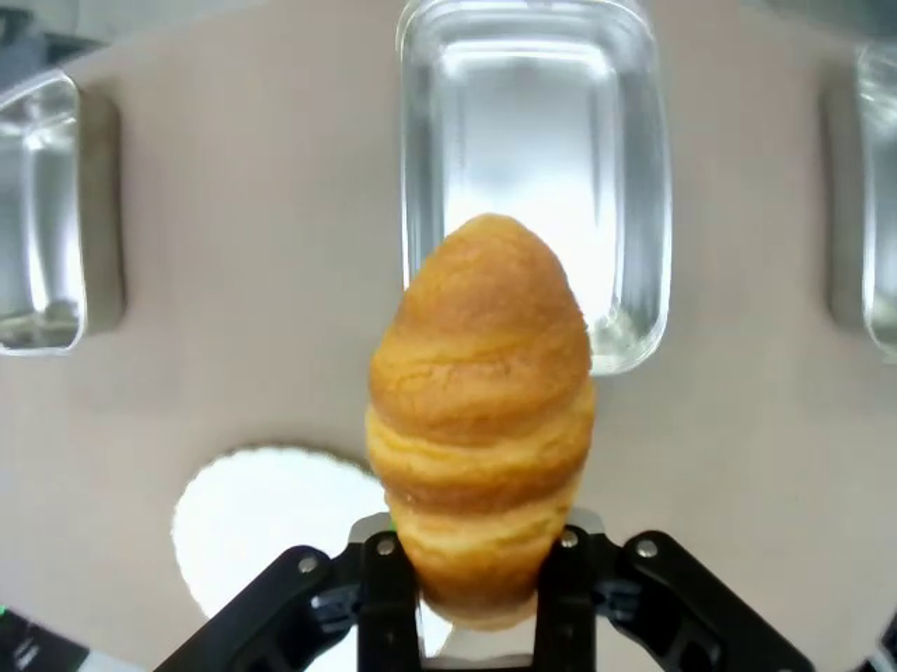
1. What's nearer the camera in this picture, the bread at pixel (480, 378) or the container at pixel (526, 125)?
Between the bread at pixel (480, 378) and the container at pixel (526, 125), the one closer to the camera is the bread.
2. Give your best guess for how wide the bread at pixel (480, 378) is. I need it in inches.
The true width of the bread at pixel (480, 378) is 1.8 in.
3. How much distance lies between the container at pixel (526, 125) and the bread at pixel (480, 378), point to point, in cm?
The estimated distance from the bread at pixel (480, 378) to the container at pixel (526, 125) is 22.5 cm.
